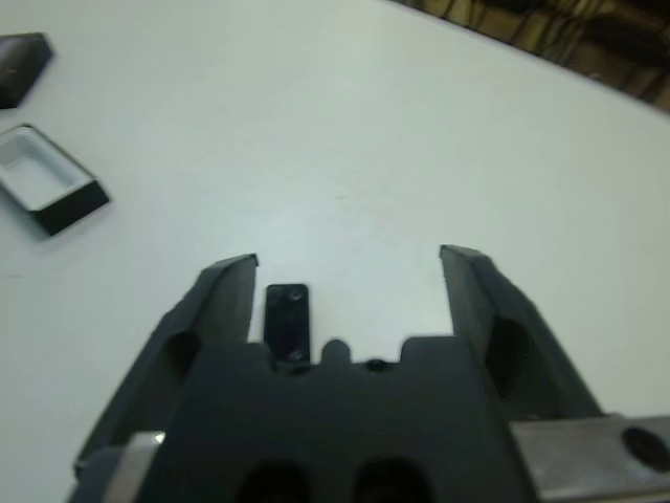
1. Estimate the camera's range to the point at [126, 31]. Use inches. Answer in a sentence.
The camera is 15.4 inches from the point at [126, 31].
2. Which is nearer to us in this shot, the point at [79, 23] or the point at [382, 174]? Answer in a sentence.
Pretty sure it's the point at [382, 174].
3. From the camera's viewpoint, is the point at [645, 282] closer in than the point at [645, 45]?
yes
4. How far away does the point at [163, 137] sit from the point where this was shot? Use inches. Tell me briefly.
Roughly 11.0 inches from the viewpoint.
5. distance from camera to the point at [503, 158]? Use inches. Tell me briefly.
Looks like 12.2 inches.
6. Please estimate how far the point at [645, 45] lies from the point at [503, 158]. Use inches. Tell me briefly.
83.1 inches or so.
